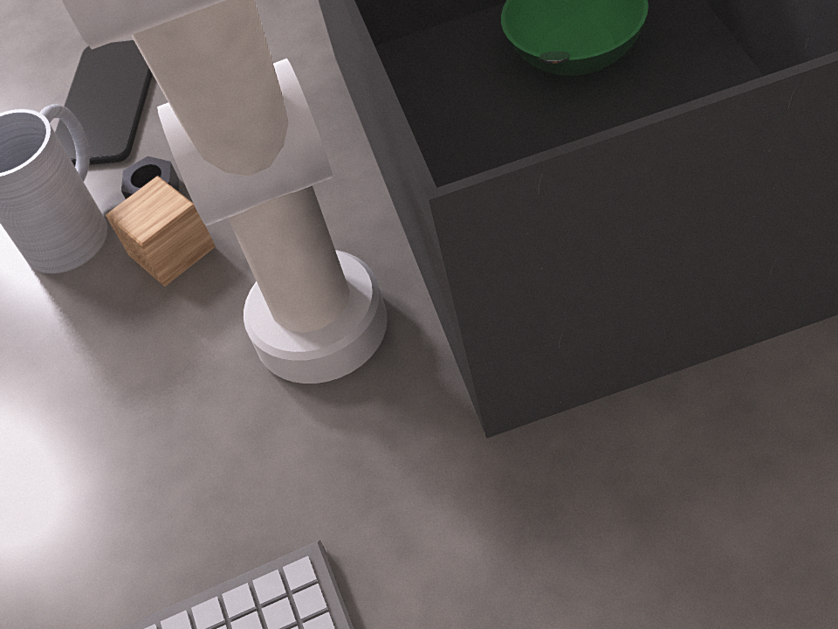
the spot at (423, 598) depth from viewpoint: 660 mm
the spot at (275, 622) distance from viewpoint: 649 mm
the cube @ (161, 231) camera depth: 809 mm
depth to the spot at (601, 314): 654 mm
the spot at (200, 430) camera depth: 759 mm
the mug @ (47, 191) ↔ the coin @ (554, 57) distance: 379 mm
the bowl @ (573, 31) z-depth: 923 mm
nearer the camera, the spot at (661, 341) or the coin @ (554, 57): the spot at (661, 341)
